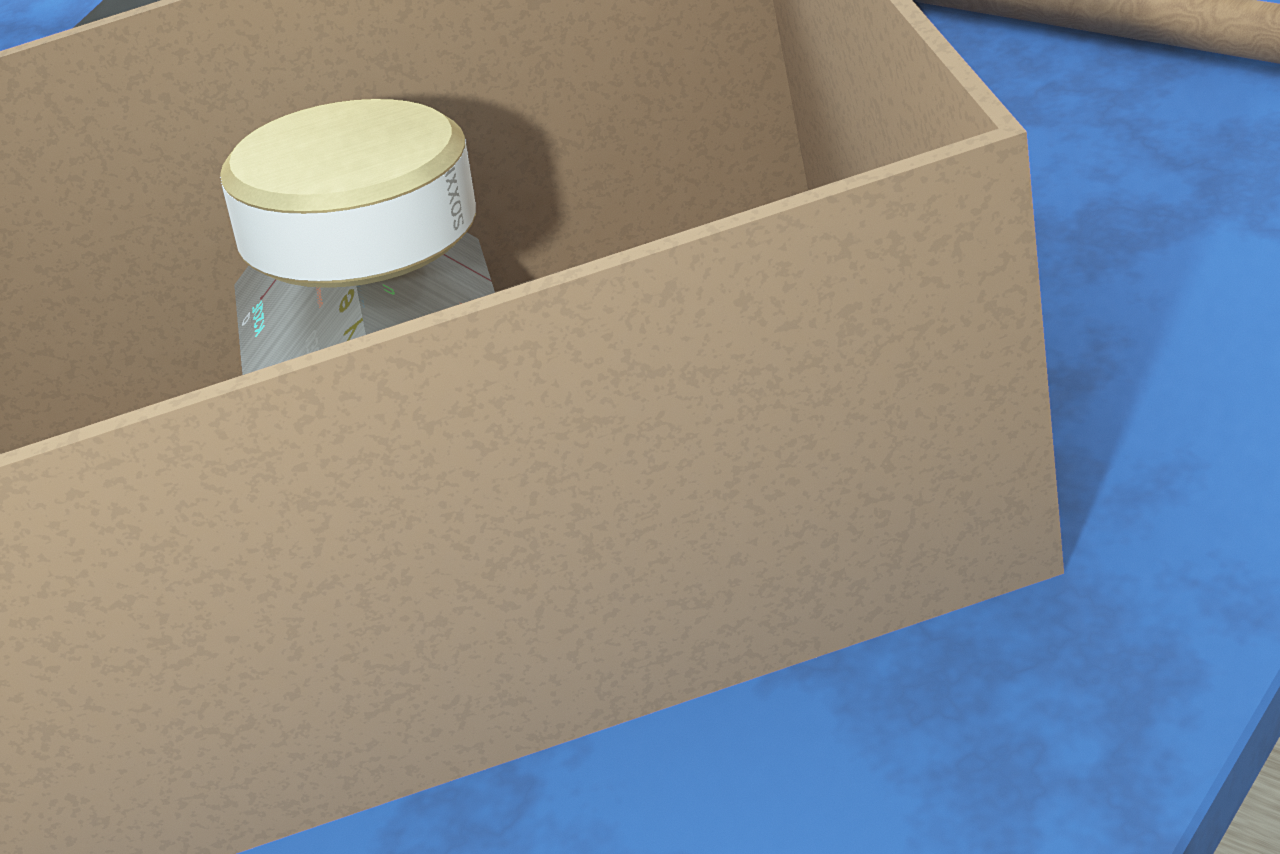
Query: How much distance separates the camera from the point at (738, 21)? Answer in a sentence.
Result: The point at (738, 21) sits about 69.5 cm away.
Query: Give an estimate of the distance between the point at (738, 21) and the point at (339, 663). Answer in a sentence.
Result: I'd say 32.7 cm.
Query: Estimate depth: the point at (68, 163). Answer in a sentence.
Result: The depth is 66.4 cm.
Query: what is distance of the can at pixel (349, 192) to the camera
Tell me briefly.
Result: Approximately 56.0 cm.
